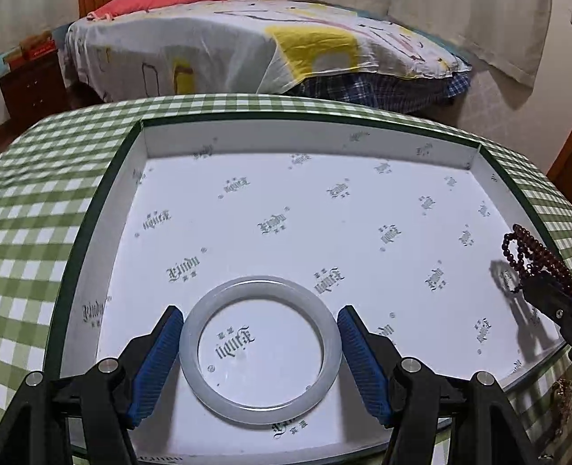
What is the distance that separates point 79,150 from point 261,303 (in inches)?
10.57

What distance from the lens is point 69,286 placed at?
8.9cm

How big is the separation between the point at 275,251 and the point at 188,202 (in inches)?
2.62

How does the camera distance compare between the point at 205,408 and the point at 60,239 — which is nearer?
the point at 205,408

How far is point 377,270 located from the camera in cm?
15.4

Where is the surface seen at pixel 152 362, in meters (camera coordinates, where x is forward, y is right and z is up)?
(0.074, -0.042, -0.042)

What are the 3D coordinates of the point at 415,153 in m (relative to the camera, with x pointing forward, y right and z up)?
(0.234, 0.123, 0.074)

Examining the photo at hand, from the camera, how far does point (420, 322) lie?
134mm

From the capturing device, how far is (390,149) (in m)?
0.23

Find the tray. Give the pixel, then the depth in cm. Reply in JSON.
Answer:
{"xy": [105, 230], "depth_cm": 12.8}

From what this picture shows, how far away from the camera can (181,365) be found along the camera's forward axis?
0.10m

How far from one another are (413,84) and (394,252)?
0.79m

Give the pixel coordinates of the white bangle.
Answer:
(259, 349)

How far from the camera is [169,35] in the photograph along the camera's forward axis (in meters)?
0.44

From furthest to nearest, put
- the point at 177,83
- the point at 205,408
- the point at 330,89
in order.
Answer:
the point at 177,83, the point at 330,89, the point at 205,408

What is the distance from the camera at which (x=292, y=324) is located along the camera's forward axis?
0.413 feet

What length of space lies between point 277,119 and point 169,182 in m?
0.09

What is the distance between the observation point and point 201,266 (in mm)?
141

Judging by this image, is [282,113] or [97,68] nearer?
[282,113]
